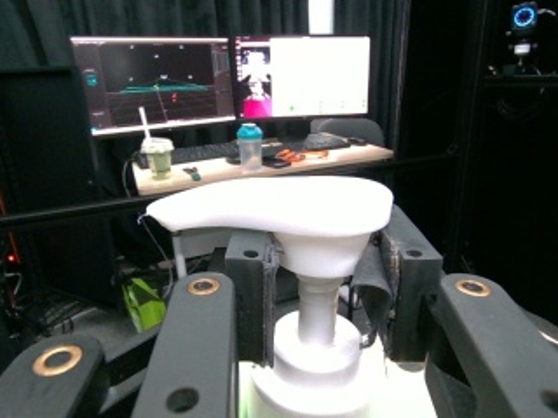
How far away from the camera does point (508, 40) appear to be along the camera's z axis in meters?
1.24

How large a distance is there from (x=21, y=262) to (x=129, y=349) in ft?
6.81

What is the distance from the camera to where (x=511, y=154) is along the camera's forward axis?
52.61 inches

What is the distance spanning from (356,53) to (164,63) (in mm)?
805

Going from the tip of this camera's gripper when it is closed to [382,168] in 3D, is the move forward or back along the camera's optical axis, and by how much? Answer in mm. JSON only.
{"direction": "forward", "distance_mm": 1219}

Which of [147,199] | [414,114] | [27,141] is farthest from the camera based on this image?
[27,141]

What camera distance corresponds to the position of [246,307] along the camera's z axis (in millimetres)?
84

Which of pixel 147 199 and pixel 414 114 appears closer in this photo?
pixel 147 199

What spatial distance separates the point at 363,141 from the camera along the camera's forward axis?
5.360ft

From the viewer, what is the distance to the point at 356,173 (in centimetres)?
130.4

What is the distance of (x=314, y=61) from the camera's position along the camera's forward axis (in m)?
1.62

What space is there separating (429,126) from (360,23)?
1.14 m

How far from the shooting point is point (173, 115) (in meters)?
1.55

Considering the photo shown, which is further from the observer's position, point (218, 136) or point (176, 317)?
point (218, 136)

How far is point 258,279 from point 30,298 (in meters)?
2.10

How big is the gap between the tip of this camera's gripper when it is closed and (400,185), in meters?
1.42

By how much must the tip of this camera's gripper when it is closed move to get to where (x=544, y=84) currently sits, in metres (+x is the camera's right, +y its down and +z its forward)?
(0.810, -0.393, 1.034)

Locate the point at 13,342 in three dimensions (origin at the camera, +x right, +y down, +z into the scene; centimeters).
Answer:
(-97.0, 48.7, 138.2)

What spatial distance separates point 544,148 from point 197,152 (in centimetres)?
125.1

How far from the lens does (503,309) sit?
0.211ft

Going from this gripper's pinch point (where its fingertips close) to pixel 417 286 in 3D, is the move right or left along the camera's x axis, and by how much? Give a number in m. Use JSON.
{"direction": "right", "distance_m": 0.019}

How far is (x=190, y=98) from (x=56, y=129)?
0.52 meters

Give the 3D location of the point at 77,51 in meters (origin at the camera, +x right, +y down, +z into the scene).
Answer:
(-0.706, -0.554, 1.329)

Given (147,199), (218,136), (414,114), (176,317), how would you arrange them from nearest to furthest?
(176,317), (147,199), (414,114), (218,136)

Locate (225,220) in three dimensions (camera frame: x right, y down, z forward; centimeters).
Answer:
(-1.3, 0.3, 9.6)

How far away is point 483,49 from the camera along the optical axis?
127.0 centimetres

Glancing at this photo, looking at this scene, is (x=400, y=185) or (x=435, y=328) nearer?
(x=435, y=328)
